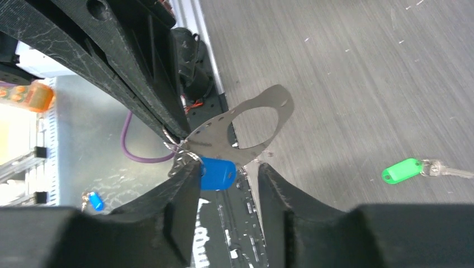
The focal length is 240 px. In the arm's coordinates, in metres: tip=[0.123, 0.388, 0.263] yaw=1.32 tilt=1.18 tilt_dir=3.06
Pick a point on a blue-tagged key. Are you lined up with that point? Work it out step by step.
Blue-tagged key: at (218, 170)
Where the gripper would land if it went straight down: (291, 188)
Offset right in the picture ≈ -0.010 m
Offset up in the picture ≈ -0.001 m
Picture right, in the arm's axes = (cos(yaw), sin(yaw)) = (cos(1.32), sin(1.32)) = (0.248, 0.969)
Picture up, in the arm's axes = (-sin(yaw), cos(yaw)) = (-0.969, 0.248)
Move = offset right × picture right + offset up × picture up = -0.010 × (0.248, 0.969) + (-0.001) × (-0.969, 0.248) = (-0.002, -0.010) m
New position = tip + move = (0.123, 0.388) + (-0.002, -0.010) = (0.121, 0.378) m
Distance to move = √((-0.002)² + (-0.010)²) = 0.010 m
Lined up (within 0.02 m)? 0.010 < 0.02, so yes
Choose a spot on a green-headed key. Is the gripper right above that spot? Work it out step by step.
Green-headed key: at (405, 170)
Where the gripper would land if it went straight down: (291, 188)
Offset right in the picture ≈ 0.153 m
Offset up in the picture ≈ 0.021 m
Picture right, in the arm's axes = (cos(yaw), sin(yaw)) = (cos(1.32), sin(1.32)) = (0.248, 0.969)
Picture up, in the arm's axes = (-sin(yaw), cos(yaw)) = (-0.969, 0.248)
Move = offset right × picture right + offset up × picture up = 0.153 × (0.248, 0.969) + 0.021 × (-0.969, 0.248) = (0.018, 0.153) m
New position = tip + move = (0.123, 0.388) + (0.018, 0.153) = (0.141, 0.541) m
Distance to move = √(0.018² + 0.153²) = 0.154 m
Lined up (within 0.02 m)? 0.154 ≥ 0.02, so no
